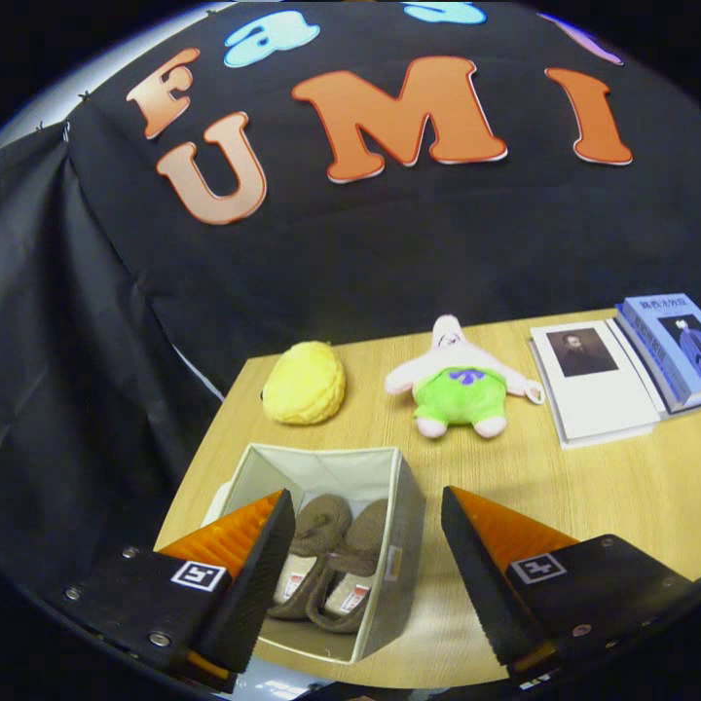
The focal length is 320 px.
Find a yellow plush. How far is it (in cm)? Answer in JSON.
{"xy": [305, 383], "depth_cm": 51.6}
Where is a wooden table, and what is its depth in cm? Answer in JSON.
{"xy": [609, 487], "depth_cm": 30.8}
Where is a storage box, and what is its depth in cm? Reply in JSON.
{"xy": [395, 545], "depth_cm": 23.5}
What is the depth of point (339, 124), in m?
0.44
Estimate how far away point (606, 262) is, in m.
0.54
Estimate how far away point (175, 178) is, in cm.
54.4
